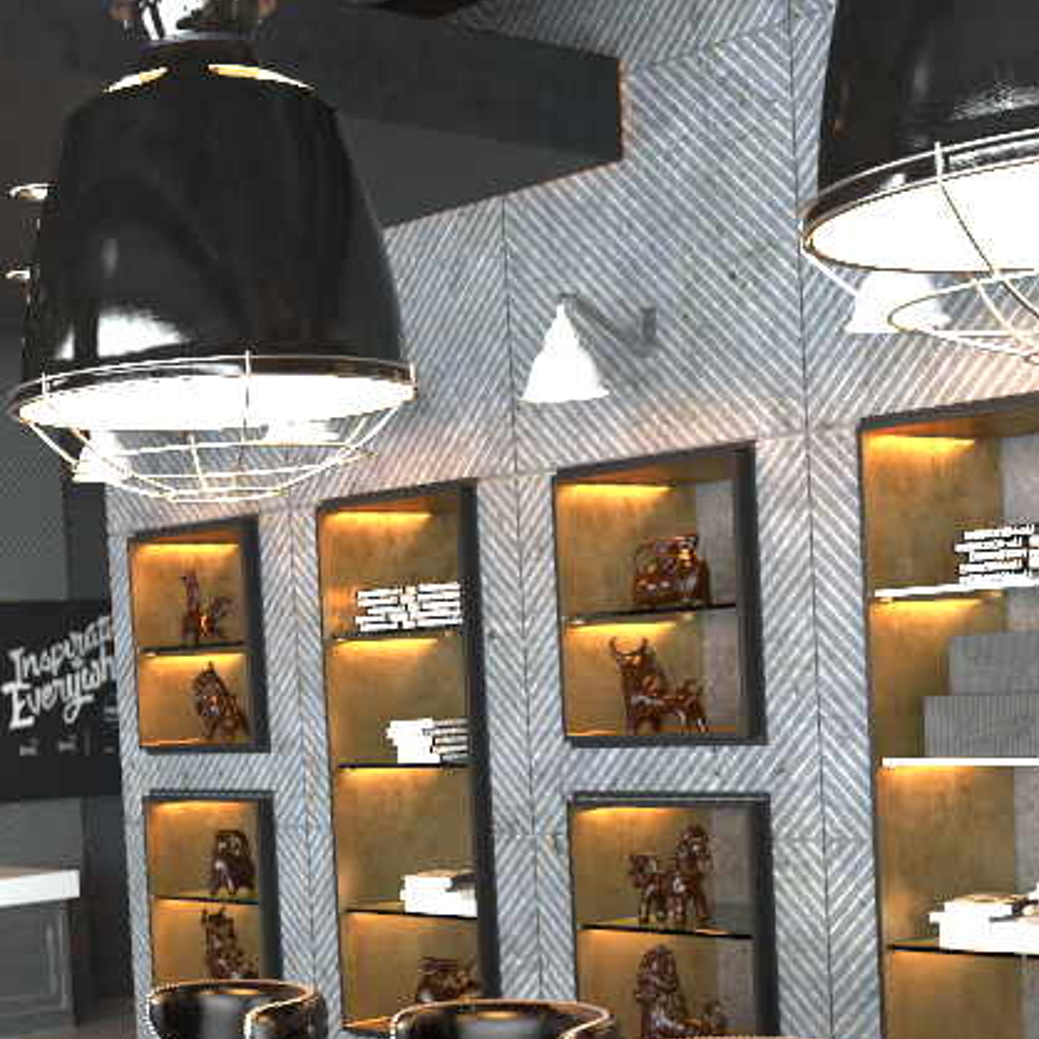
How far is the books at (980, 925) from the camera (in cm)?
582.7
